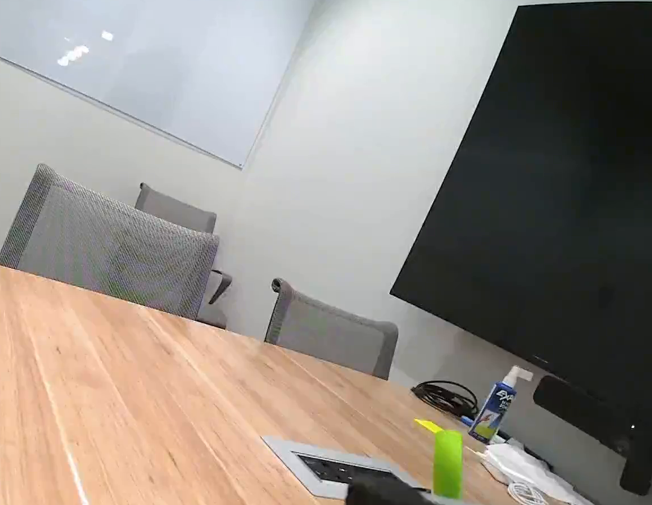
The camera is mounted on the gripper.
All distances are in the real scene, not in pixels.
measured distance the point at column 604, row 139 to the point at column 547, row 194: 0.18 m
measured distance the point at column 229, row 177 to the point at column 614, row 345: 2.07 m
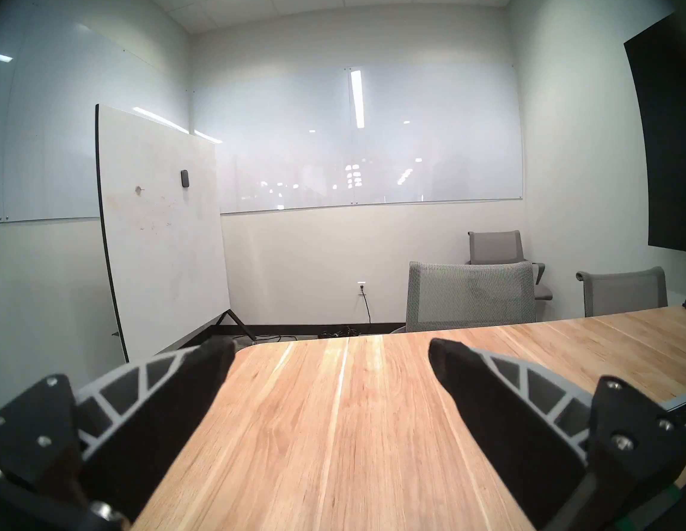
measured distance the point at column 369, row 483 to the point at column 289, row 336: 2.50 m
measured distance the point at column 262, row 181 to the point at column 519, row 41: 2.53 m
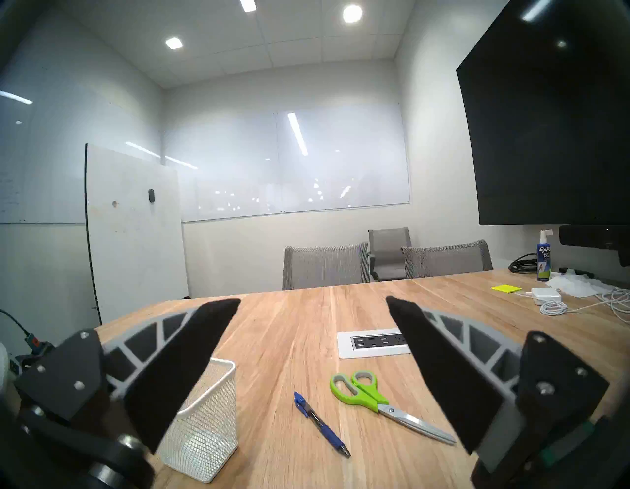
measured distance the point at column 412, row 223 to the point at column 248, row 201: 1.92 m
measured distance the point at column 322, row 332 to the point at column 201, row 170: 2.87 m
